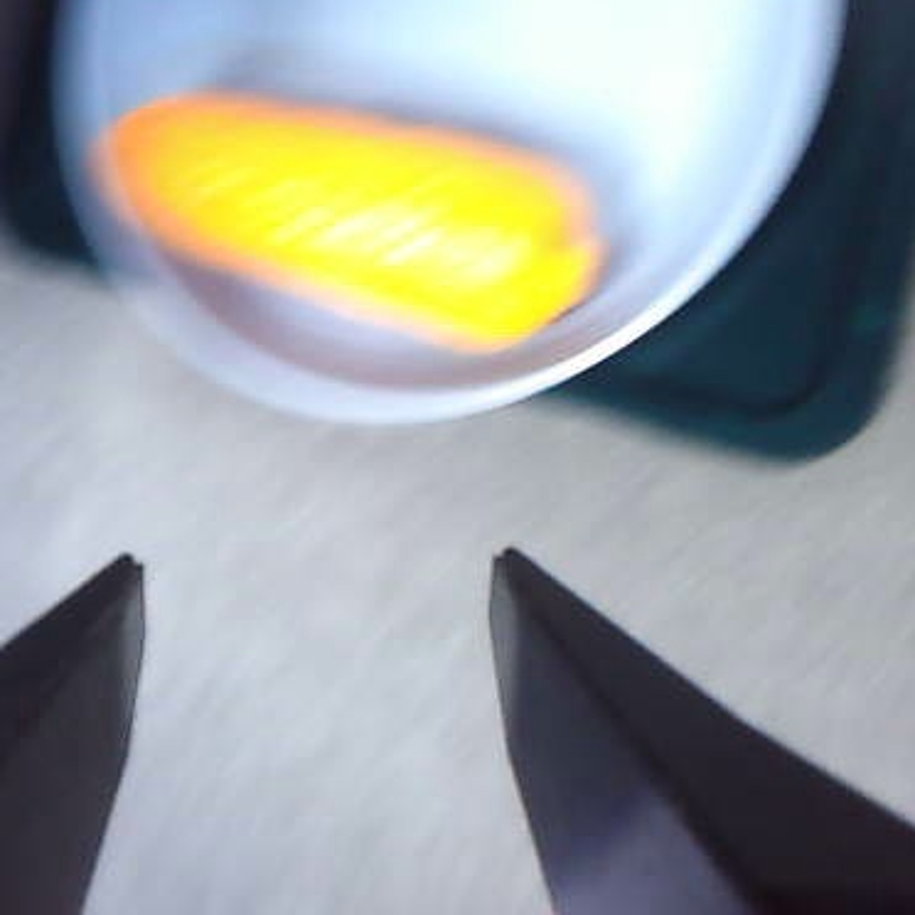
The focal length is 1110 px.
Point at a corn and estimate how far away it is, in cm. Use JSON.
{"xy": [446, 237], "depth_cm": 25.3}
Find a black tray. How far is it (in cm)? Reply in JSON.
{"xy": [773, 362], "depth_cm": 26.1}
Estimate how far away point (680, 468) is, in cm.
27.2
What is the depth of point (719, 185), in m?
0.256
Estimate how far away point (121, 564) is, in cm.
11.8
